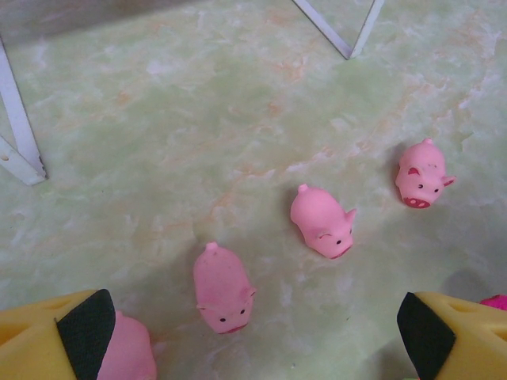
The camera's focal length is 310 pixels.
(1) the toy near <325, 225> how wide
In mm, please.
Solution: 43 mm
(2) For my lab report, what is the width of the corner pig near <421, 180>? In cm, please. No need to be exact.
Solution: 4 cm
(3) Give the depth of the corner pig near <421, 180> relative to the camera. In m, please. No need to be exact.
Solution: 0.21 m
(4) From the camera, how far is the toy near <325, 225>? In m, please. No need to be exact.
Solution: 0.19 m
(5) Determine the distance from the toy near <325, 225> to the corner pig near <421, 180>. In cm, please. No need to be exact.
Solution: 8 cm
